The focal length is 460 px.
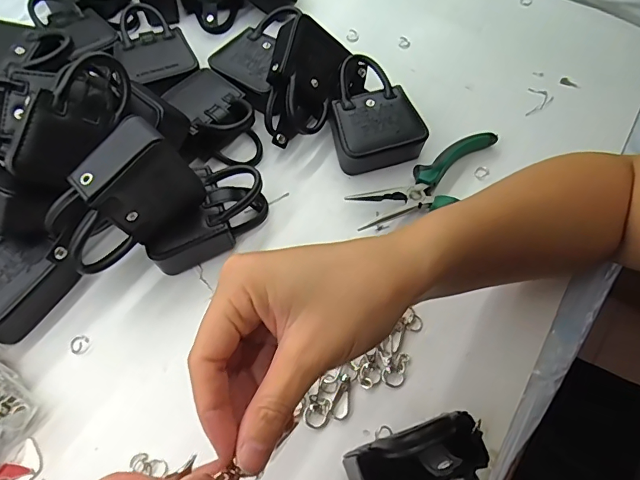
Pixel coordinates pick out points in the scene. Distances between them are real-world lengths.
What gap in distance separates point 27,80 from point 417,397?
14.27 inches

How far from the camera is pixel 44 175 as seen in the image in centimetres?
30.9

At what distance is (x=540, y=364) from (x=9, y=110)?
0.429 m

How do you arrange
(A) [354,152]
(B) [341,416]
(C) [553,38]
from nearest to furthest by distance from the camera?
(B) [341,416], (A) [354,152], (C) [553,38]

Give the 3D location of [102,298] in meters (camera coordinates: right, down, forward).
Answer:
(-0.164, 0.044, 0.348)

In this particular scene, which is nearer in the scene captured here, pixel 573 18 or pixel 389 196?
pixel 389 196

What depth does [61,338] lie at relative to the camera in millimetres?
335

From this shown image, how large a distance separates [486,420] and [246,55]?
1.209 feet

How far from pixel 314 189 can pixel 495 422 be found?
22.8 centimetres

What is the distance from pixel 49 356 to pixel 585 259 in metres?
0.378

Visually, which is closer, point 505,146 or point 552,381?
point 552,381

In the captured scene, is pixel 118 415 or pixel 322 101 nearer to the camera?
pixel 118 415

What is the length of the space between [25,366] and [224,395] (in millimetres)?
208

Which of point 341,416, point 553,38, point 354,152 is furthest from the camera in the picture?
point 553,38

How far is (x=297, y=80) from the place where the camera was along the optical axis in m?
0.395

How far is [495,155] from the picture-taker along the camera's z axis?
1.386 ft

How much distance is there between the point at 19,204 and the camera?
0.314 metres

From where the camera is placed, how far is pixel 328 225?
1.265ft

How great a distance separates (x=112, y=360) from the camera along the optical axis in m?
0.336

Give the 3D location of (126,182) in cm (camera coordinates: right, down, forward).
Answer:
(-12.2, -3.6, 29.0)

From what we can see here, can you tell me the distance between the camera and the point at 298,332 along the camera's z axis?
19.6 cm

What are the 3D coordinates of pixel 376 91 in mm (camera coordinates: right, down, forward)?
(51, -134, 407)

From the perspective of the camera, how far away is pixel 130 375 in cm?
33.3
